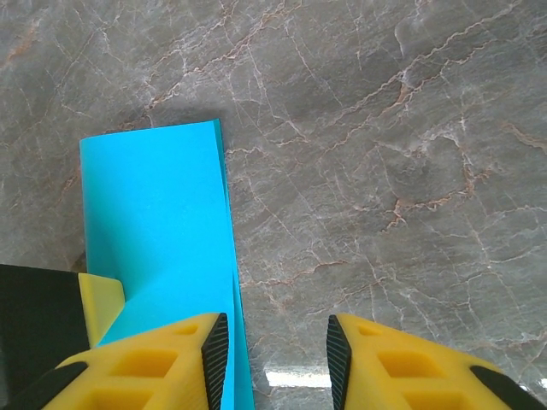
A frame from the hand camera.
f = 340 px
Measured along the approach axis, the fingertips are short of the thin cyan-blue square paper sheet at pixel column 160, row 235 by 3.7 inches.
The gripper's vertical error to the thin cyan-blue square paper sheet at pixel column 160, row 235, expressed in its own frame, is 1.1 inches down.
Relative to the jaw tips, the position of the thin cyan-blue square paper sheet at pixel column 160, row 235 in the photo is higher.
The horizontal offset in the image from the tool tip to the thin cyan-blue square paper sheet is 2.6 inches to the left.
